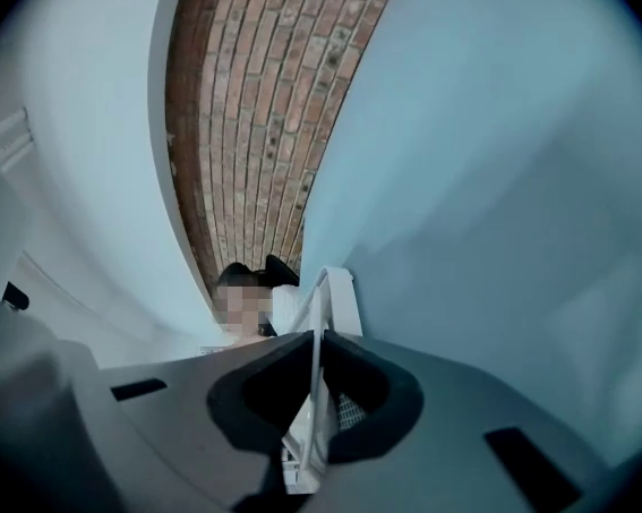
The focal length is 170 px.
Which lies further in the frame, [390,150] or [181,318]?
[181,318]

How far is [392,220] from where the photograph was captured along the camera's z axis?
13.6cm

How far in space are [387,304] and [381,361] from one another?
2.32 inches

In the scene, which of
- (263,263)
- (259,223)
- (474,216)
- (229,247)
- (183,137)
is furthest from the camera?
(263,263)

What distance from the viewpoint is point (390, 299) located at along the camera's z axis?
12.0cm

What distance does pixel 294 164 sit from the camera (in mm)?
653

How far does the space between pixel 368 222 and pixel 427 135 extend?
0.099 metres

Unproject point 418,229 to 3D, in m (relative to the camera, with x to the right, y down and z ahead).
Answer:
(0.066, -0.018, 0.106)

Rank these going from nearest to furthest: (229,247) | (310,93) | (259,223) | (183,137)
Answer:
1. (310,93)
2. (183,137)
3. (259,223)
4. (229,247)

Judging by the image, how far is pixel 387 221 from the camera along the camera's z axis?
0.468ft

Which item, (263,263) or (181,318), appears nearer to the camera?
(263,263)

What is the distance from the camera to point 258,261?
1.171 meters

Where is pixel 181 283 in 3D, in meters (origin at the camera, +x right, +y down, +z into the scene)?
(-1.177, 0.241, 1.213)

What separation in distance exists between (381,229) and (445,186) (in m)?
0.070

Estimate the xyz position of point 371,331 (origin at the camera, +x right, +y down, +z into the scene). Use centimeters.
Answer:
(4.4, 6.5, 13.9)

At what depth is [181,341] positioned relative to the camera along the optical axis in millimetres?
2682

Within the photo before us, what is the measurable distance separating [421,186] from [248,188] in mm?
801

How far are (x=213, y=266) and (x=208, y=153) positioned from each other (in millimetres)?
926

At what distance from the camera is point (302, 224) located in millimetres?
909

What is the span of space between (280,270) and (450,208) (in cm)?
75.8

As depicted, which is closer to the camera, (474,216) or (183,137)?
(474,216)

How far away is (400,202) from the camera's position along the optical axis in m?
0.130

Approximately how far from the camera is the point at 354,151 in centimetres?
26.2
